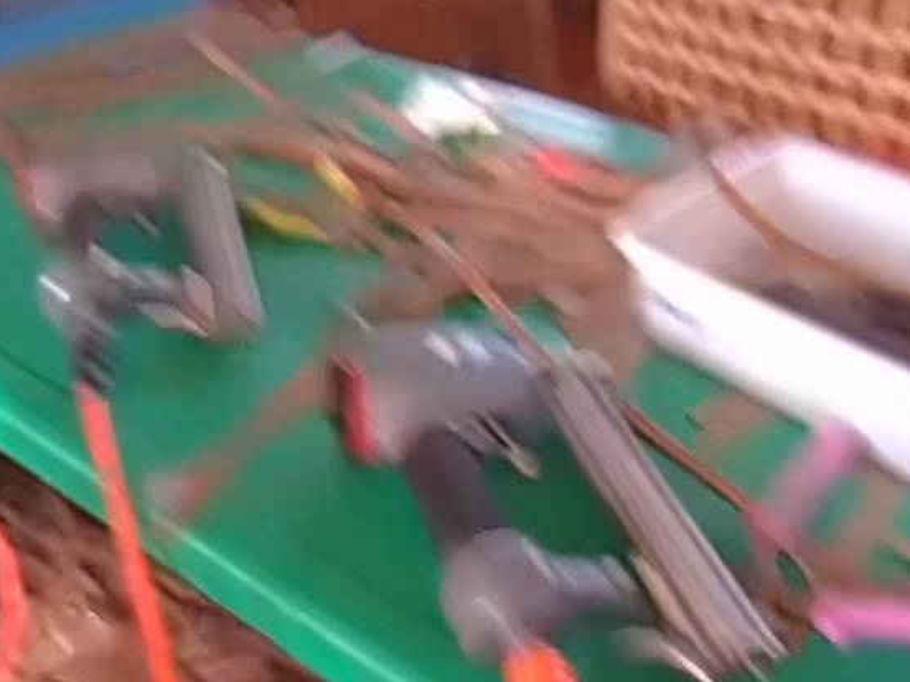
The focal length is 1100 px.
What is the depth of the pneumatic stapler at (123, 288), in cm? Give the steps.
Opposite edges: (49, 162), (105, 388)
Physical size: about 16.1 cm
Size in pixels = sqrt((105 - 49)^2 + (388 - 162)^2) = 233 px
Depth = focal length * physical size / size in pixels = 1100 * 16.1 / 233 = 76.0 cm
